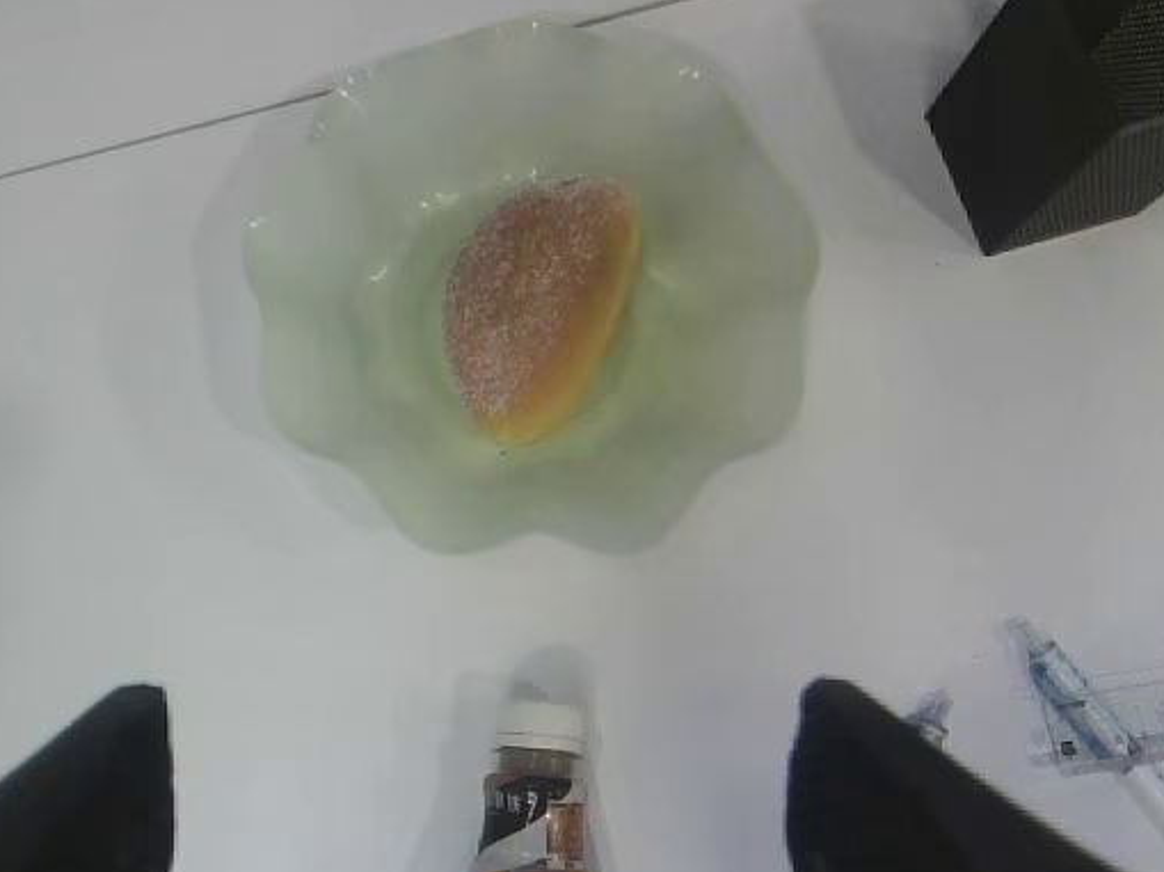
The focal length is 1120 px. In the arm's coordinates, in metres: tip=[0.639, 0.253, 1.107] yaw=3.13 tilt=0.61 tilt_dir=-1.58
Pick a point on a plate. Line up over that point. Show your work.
Plate: at (737, 390)
Where the gripper would land: (474, 750)
Gap right in the picture ≈ 0.102 m
Gap up in the picture ≈ 0.138 m
Picture right, in the arm's axes = (cos(yaw), sin(yaw)) = (cos(3.13), sin(3.13)) = (-1.000, 0.012)
Picture up, in the arm's axes = (-sin(yaw), cos(yaw)) = (-0.012, -1.000)
Move = gap right × picture right + gap up × picture up = 0.102 × (-1.000, 0.012) + 0.138 × (-0.012, -1.000) = (-0.104, -0.137) m
Target = tip + move = (0.639, 0.253) + (-0.104, -0.137) = (0.535, 0.116) m
Distance to move = √((-0.104)² + (-0.137)²) = 0.172 m
Lined up already (within 0.02 m)? 0.172 ≥ 0.02, so no
